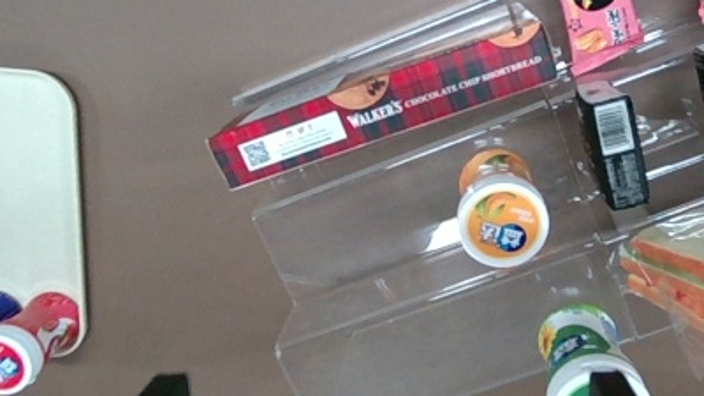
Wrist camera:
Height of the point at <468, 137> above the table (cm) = 2.8
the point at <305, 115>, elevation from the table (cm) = 11.3
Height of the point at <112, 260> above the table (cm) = 0.0
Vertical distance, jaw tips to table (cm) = 41.7
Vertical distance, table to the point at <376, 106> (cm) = 11.4
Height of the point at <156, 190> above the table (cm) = 0.0
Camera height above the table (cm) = 55.4
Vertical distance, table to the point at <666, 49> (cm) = 2.0
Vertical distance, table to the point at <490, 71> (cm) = 11.2
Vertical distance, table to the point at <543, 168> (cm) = 2.5
